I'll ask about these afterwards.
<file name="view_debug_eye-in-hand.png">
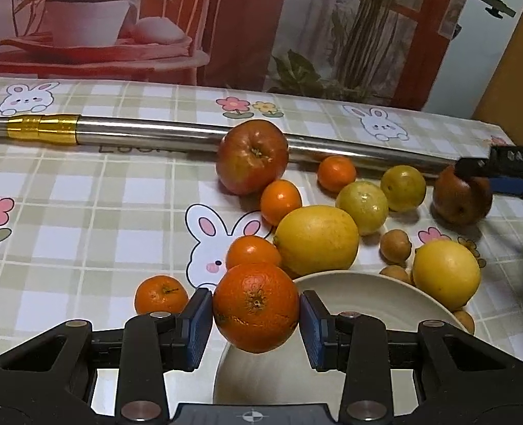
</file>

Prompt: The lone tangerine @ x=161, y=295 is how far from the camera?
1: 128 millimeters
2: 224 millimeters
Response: 2

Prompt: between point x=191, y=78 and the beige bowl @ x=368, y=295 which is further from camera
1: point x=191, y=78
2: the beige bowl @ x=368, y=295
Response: 1

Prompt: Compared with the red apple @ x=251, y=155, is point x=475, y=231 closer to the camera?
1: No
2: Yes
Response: 1

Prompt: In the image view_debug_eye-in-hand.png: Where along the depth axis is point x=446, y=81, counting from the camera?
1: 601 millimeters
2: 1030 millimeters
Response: 2

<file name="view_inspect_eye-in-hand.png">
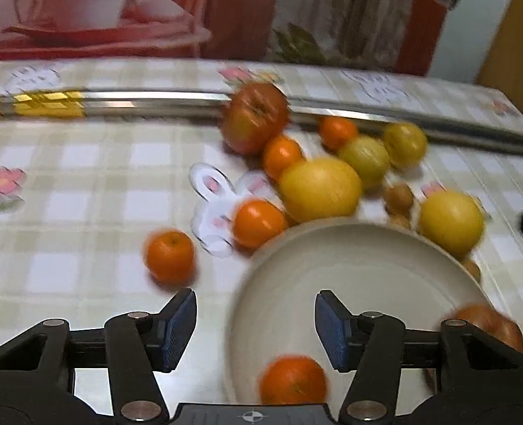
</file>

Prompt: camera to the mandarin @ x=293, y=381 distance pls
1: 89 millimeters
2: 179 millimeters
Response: 2

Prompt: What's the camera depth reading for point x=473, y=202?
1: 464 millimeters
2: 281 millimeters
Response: 2

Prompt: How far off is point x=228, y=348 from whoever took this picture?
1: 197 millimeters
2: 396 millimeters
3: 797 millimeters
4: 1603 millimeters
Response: 1

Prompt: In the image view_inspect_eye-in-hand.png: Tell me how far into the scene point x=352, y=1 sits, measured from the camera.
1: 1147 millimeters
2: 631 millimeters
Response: 2

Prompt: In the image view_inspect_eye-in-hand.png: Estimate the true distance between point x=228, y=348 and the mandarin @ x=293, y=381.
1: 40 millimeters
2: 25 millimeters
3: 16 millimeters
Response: 1

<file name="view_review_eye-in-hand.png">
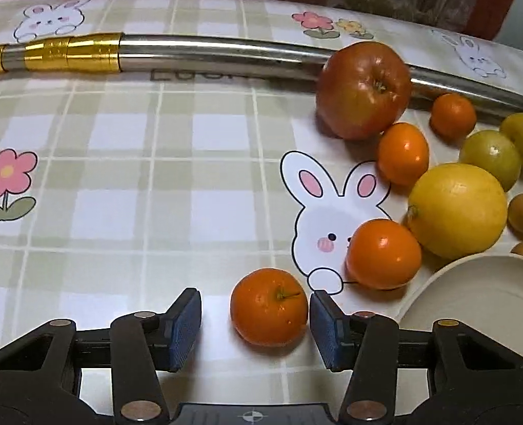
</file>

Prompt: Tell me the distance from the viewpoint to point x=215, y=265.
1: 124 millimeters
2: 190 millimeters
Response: 2

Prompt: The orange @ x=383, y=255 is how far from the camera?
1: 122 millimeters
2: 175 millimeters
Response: 2

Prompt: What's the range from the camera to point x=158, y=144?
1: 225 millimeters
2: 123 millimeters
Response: 1

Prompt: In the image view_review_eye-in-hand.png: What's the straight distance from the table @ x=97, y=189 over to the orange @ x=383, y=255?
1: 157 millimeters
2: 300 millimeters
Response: 1

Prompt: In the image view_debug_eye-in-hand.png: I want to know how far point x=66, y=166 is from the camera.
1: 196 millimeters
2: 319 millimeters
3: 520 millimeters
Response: 2

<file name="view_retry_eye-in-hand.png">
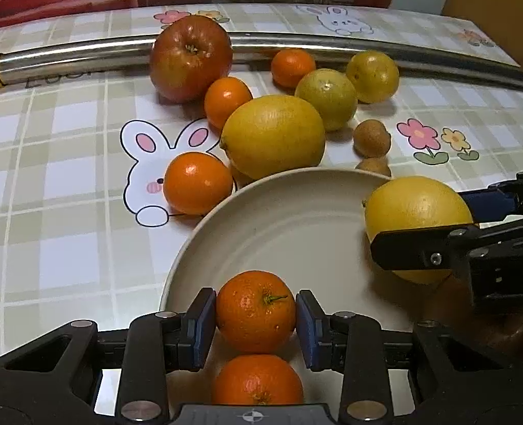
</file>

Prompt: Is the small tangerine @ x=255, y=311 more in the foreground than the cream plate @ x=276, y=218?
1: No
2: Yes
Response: 2

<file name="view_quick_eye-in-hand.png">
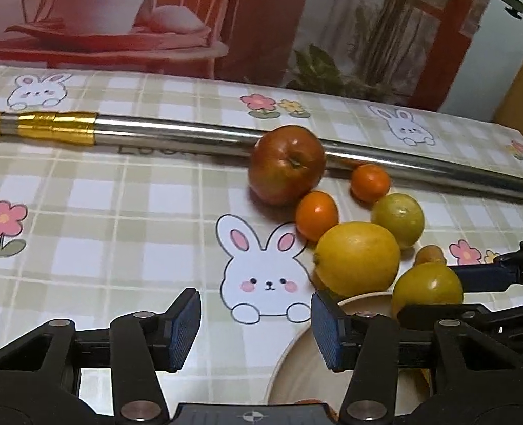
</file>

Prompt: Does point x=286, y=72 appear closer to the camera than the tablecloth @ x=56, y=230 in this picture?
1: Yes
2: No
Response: 2

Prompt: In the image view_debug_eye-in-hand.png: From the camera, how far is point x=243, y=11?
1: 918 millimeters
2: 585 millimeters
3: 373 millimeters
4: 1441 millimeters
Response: 2

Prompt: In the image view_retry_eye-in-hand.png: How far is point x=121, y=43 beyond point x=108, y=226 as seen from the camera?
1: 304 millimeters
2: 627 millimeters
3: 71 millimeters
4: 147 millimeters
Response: 3

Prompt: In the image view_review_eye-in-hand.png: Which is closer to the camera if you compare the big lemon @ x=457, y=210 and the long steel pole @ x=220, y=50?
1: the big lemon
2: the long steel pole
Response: 1

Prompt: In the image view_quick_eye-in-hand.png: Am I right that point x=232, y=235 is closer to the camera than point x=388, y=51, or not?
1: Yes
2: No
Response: 1

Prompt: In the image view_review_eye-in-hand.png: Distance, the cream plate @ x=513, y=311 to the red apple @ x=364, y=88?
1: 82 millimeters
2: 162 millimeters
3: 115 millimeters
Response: 2

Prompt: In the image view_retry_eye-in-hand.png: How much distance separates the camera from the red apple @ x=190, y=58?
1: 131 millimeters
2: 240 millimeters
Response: 2

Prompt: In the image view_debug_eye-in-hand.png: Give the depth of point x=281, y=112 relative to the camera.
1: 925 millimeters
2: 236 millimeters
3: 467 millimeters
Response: 3

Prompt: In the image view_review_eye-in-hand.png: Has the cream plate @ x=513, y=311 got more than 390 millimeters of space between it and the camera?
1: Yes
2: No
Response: 2

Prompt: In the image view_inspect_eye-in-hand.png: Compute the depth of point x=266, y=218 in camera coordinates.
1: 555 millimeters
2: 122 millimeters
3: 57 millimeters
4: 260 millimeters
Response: 4

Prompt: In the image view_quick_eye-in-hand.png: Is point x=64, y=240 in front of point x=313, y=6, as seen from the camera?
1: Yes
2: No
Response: 1

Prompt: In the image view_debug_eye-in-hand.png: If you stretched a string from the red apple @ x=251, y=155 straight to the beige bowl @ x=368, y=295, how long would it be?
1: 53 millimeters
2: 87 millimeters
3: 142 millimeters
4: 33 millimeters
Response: 3

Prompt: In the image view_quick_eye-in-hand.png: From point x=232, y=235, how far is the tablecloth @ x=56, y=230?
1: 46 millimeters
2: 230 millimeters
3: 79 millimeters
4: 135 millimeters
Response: 4

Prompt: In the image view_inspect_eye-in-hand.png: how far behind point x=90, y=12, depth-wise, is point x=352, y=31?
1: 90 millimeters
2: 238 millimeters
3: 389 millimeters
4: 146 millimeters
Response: 4

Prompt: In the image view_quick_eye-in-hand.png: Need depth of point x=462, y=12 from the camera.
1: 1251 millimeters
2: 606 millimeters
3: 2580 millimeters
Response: 2

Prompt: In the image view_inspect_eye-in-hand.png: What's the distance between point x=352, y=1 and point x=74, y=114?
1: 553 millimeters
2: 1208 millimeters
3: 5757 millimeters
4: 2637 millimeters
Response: 1

